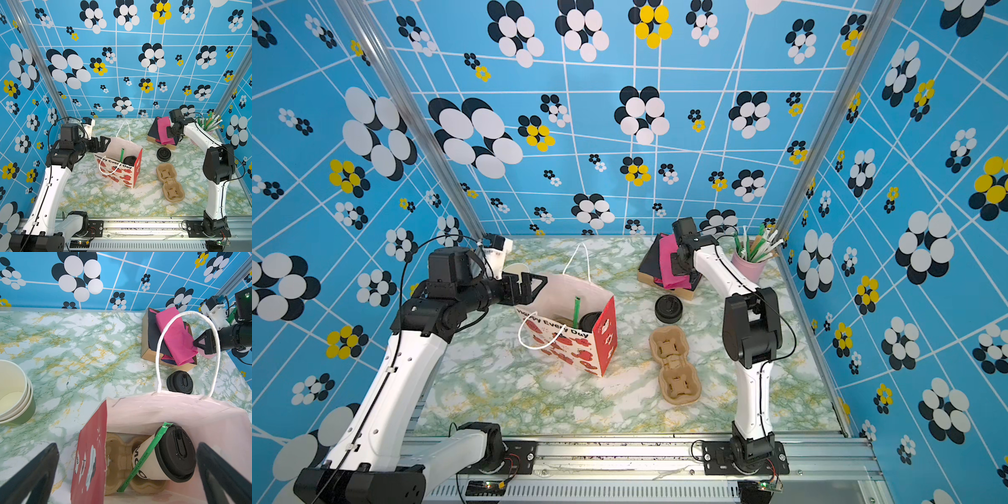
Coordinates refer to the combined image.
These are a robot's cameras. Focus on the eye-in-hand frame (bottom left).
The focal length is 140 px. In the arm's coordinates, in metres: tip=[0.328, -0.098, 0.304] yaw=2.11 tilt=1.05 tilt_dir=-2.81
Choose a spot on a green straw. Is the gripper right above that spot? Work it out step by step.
Green straw: at (143, 457)
Where the gripper would land: (83, 459)
Error right in the picture ≈ 0.092 m
Error up in the picture ≈ 0.001 m
Picture right, in the arm's axes = (cos(yaw), sin(yaw)) = (cos(2.11), sin(2.11)) = (-0.513, 0.858)
Picture up, in the arm's axes = (-sin(yaw), cos(yaw)) = (-0.858, -0.513)
Move = error right · picture right + error up · picture up = 0.092 · (-0.513, 0.858) + 0.001 · (-0.858, -0.513) = (-0.048, 0.078) m
Target = tip + move = (0.328, -0.098) + (-0.048, 0.078) = (0.280, -0.020) m
Length of the move = √((-0.048)² + 0.078²) = 0.092 m
Lined up (within 0.02 m)? 0.092 ≥ 0.02, so no
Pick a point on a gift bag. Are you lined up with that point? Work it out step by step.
Gift bag: at (167, 409)
Where the gripper would land: (83, 459)
Error right in the picture ≈ 0.093 m
Error up in the picture ≈ 0.056 m
Picture right, in the arm's axes = (cos(yaw), sin(yaw)) = (cos(2.11), sin(2.11)) = (-0.513, 0.858)
Picture up, in the arm's axes = (-sin(yaw), cos(yaw)) = (-0.858, -0.513)
Move = error right · picture right + error up · picture up = 0.093 · (-0.513, 0.858) + 0.056 · (-0.858, -0.513) = (-0.096, 0.051) m
Target = tip + move = (0.328, -0.098) + (-0.096, 0.051) = (0.232, -0.047) m
Length of the move = √((-0.096)² + 0.051²) = 0.109 m
Lined up (within 0.02 m)? 0.109 ≥ 0.02, so no
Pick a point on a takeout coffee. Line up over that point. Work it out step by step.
Takeout coffee: at (167, 454)
Where the gripper would land: (83, 459)
Error right in the picture ≈ 0.120 m
Error up in the picture ≈ 0.003 m
Picture right, in the arm's axes = (cos(yaw), sin(yaw)) = (cos(2.11), sin(2.11)) = (-0.513, 0.858)
Picture up, in the arm's axes = (-sin(yaw), cos(yaw)) = (-0.858, -0.513)
Move = error right · picture right + error up · picture up = 0.120 · (-0.513, 0.858) + 0.003 · (-0.858, -0.513) = (-0.064, 0.101) m
Target = tip + move = (0.328, -0.098) + (-0.064, 0.101) = (0.264, 0.003) m
Length of the move = √((-0.064)² + 0.101²) = 0.120 m
Lined up to begin with (within 0.02 m)? 0.120 ≥ 0.02, so no
